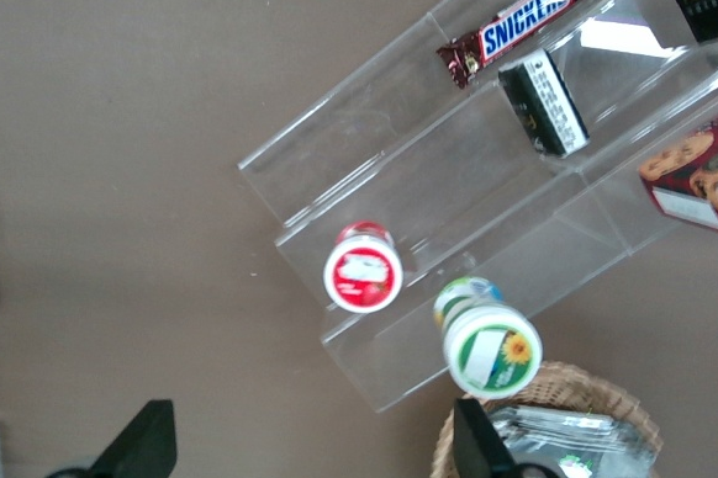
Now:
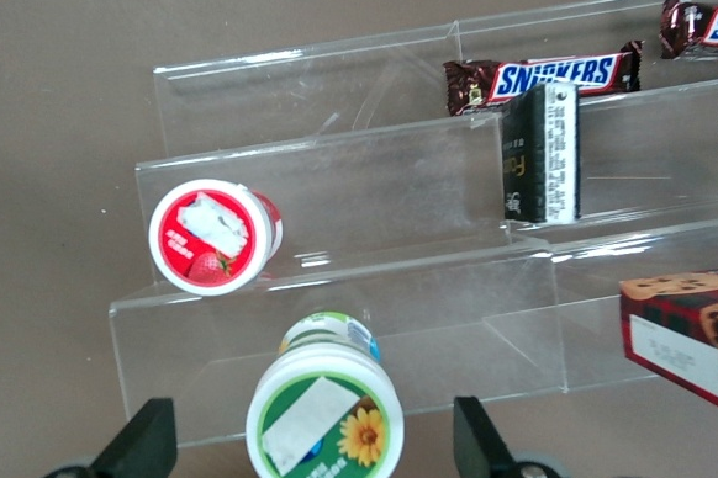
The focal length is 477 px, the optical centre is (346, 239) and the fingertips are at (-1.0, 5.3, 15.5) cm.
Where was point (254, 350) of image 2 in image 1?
[418, 324]
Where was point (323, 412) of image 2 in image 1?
[489, 348]
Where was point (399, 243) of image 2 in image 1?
[471, 205]
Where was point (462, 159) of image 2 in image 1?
[487, 125]
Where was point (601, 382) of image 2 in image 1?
[653, 236]
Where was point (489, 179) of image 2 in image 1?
[512, 126]
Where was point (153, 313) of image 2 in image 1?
[349, 332]
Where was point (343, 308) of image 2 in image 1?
[459, 271]
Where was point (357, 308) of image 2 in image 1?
[467, 265]
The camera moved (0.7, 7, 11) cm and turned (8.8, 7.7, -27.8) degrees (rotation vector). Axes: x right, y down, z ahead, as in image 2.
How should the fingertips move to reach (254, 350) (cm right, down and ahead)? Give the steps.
In image 1: (418, 324)
Lens distortion: small
Corrected for the turn = (418, 324) rotated by (-8.8, -7.7, 27.8) degrees = (290, 409)
Disparity in y = 409 - 350 = 59 px
Pixels from centre = 409 - 239 = 170 px
Depth = (focal length * move down - pixels from centre * move ahead) / disparity = (477 * 7 - 170 * 11) / 59 = (3339 - 1870) / 59 = 1469 / 59 = 24.9 cm
Right of the camera = (x - centre x) * depth / focal length = (254 - 346) * 24.9 / 477 = -4.8 cm
Down from the camera = (y - centre y) * depth / focal length = (350 - 239) * 24.9 / 477 = 5.8 cm
Offset = (right, down, depth) - fingertips = (-4.8, 5.8, 24.9) - (-1.0, 5.3, 15.5) = (-3.8, 0.5, 9.4) cm
Between the fingers? no
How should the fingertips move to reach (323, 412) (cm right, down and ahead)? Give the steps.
In image 1: (489, 348)
Lens distortion: too large to triangulate
Depth ≈ 16.0 cm
Right of the camera = (x - centre x) * depth / focal length = (323 - 346) * 16.0 / 477 = -0.8 cm
Down from the camera = (y - centre y) * depth / focal length = (412 - 239) * 16.0 / 477 = 5.8 cm
Offset = (right, down, depth) - fingertips = (-0.8, 5.8, 16.0) - (-1.0, 5.3, 15.5) = (0.2, 0.5, 0.5) cm
Between the fingers? yes
